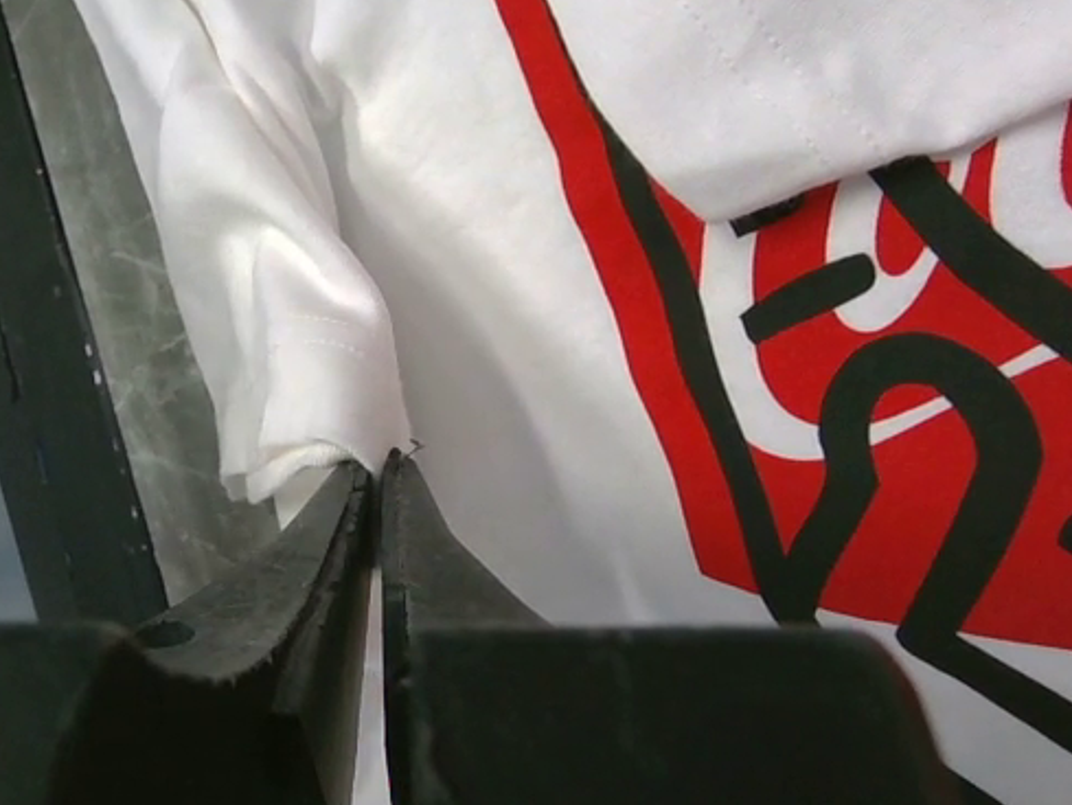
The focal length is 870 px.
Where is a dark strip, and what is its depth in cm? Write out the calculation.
Pixel: (823, 288)
Opposite edges: (743, 326), (873, 267)
Span in the image = sqrt((873 - 743)^2 + (326 - 267)^2) = 143 px
Actual span ≈ 2.2 cm
Distance = focal length * actual span / span in the image = 870 * 2.2 / 143 = 13.4 cm
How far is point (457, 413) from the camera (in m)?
0.195
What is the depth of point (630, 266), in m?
0.159
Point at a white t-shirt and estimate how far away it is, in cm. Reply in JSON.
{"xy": [395, 73], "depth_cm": 19.3}
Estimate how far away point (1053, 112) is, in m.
0.112
